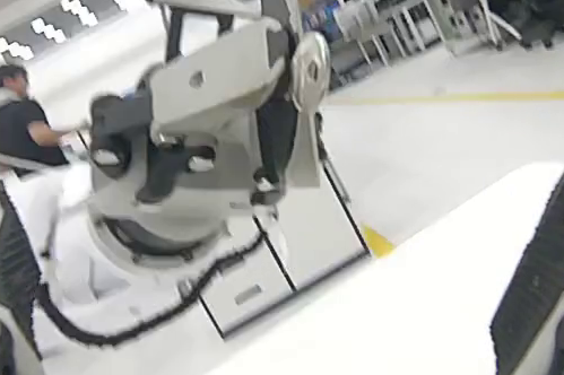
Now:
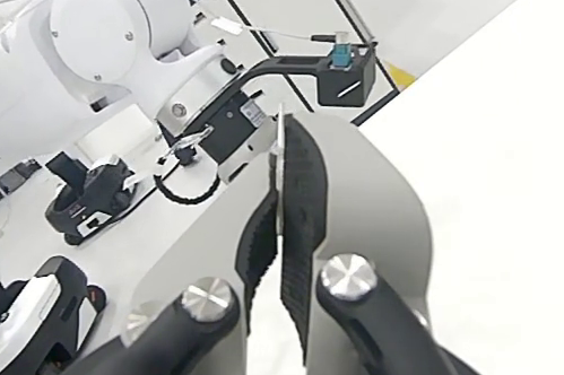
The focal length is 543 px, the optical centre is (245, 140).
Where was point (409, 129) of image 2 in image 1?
[392, 289]
